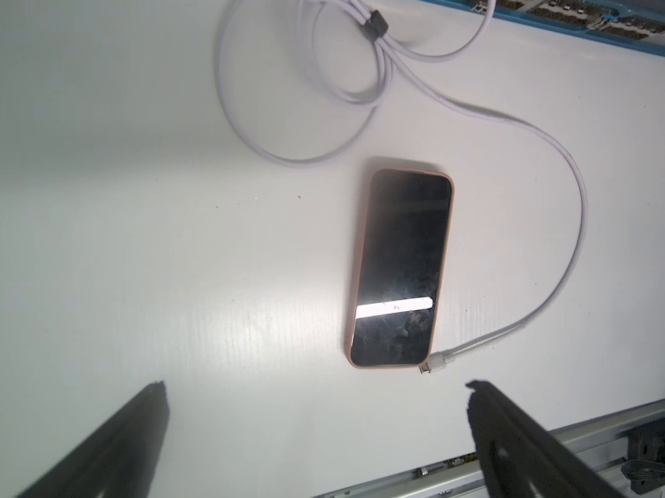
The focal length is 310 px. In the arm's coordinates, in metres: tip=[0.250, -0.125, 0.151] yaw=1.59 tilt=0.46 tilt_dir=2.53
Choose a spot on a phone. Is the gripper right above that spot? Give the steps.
Phone: at (406, 216)
Going straight down, the gripper lands at: (263, 271)
Error right in the image ~ 0.108 m
Error up in the image ~ 0.036 m
Image right, in the arm's axes = (cos(yaw), sin(yaw)) = (cos(1.59), sin(1.59)) = (-0.019, 1.000)
Image up, in the arm's axes = (-sin(yaw), cos(yaw)) = (-1.000, -0.019)
Move = error right * image right + error up * image up = 0.108 * (-0.019, 1.000) + 0.036 * (-1.000, -0.019) = (-0.038, 0.107) m
New position = tip + move = (0.250, -0.125) + (-0.038, 0.107) = (0.212, -0.018) m
Length of the move = sqrt((-0.038)**2 + 0.107**2) = 0.114 m
Lined up (within 0.02 m)? 0.114 >= 0.02, so no
